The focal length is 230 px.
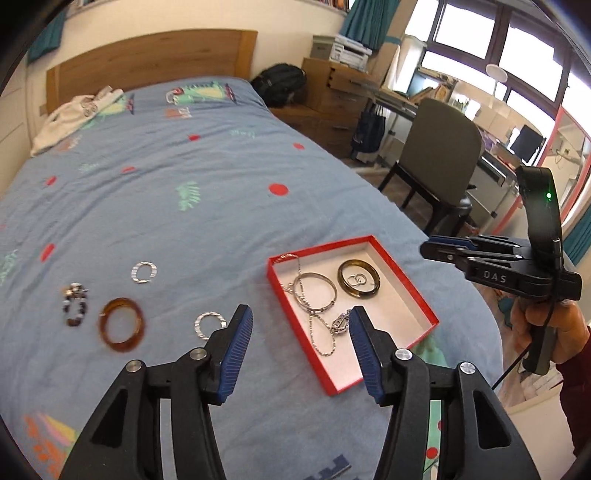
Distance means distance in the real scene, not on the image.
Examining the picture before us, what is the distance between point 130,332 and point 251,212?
307mm

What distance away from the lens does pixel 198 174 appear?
0.489 m

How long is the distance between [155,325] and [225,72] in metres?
1.681

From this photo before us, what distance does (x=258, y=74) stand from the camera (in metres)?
1.326

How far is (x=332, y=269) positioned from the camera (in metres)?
0.382

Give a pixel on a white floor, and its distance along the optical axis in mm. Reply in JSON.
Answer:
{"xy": [391, 317], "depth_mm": 339}

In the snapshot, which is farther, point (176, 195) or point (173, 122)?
point (173, 122)

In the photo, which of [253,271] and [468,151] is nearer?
[253,271]

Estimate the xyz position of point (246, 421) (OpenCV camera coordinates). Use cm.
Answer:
(-6.1, 19.3, 20.1)

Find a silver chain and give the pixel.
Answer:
(317,332)

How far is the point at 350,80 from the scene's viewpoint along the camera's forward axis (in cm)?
129.0

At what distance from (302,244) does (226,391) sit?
34.6 centimetres

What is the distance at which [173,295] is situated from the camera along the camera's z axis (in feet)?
0.920

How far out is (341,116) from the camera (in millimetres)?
1574

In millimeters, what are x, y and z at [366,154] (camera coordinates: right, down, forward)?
(591, -864, 1825)

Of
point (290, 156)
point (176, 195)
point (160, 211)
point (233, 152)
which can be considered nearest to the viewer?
point (160, 211)

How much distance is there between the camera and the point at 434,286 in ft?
1.320

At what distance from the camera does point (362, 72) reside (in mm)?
1286

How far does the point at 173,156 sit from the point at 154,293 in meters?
0.437
